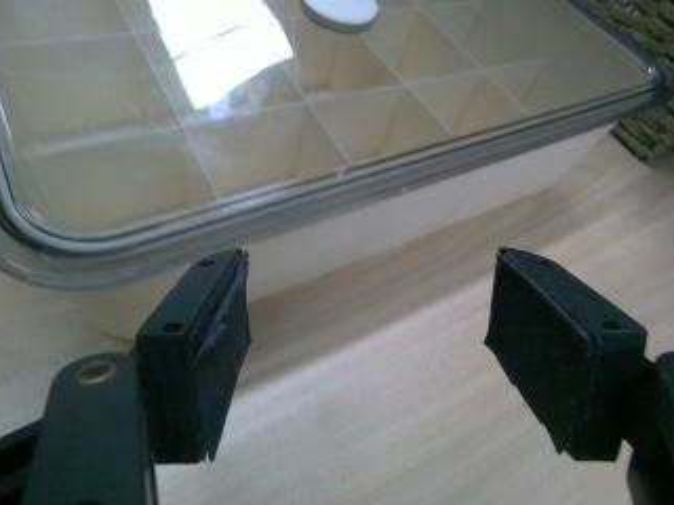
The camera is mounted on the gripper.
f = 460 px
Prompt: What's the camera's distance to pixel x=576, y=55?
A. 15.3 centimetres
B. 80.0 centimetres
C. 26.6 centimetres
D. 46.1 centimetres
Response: C

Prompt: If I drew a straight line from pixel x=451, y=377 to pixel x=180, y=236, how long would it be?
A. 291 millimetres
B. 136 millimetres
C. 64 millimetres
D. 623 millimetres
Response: B

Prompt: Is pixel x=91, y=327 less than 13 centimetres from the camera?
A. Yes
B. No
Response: B

